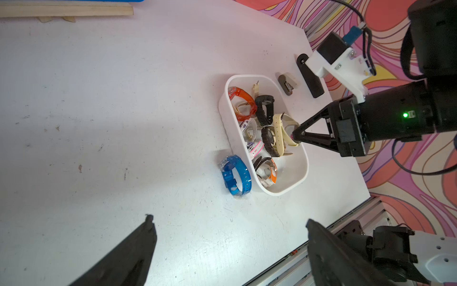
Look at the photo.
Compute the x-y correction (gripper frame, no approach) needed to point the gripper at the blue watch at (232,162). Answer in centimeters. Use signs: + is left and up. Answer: (-0.7, -7.8)
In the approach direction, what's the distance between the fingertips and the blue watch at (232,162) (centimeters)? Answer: 18.3
